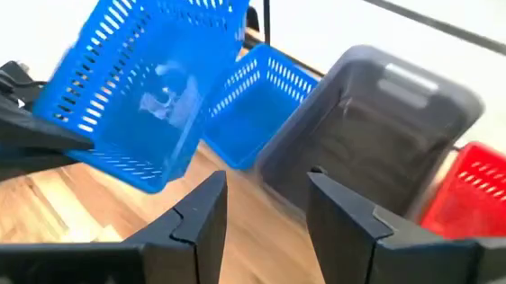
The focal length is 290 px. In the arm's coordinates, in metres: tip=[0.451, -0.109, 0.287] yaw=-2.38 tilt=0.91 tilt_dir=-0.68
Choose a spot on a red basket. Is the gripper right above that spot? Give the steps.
Red basket: at (478, 193)
Going straight down, the gripper lands at: (287, 268)
Gap right in the picture ≈ 0.220 m
Gap up in the picture ≈ 0.070 m
Picture right, in the arm's axes = (cos(yaw), sin(yaw)) = (cos(-2.38), sin(-2.38)) = (-0.724, -0.690)
Picture up, in the arm's axes = (-sin(yaw), cos(yaw)) = (0.690, -0.724)
Move = gap right * picture right + gap up * picture up = 0.220 * (-0.724, -0.690) + 0.070 * (0.690, -0.724) = (-0.111, -0.202) m
New position = tip + move = (0.451, -0.109) + (-0.111, -0.202) = (0.340, -0.311) m
Length of the move = sqrt((-0.111)^2 + (-0.202)^2) = 0.230 m
Lined up (within 0.02 m)? 0.230 >= 0.02, so no
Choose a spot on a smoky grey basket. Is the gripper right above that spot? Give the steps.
Smoky grey basket: at (369, 123)
Going straight down, the gripper lands at: (287, 268)
Gap right in the picture ≈ 0.129 m
Gap up in the picture ≈ 0.183 m
Picture right, in the arm's axes = (cos(yaw), sin(yaw)) = (cos(-2.38), sin(-2.38)) = (-0.724, -0.690)
Picture up, in the arm's axes = (-sin(yaw), cos(yaw)) = (0.690, -0.724)
Move = gap right * picture right + gap up * picture up = 0.129 * (-0.724, -0.690) + 0.183 * (0.690, -0.724) = (0.033, -0.222) m
New position = tip + move = (0.451, -0.109) + (0.033, -0.222) = (0.484, -0.331) m
Length of the move = sqrt(0.033^2 + (-0.222)^2) = 0.224 m
Lined up (within 0.02 m)? 0.224 >= 0.02, so no
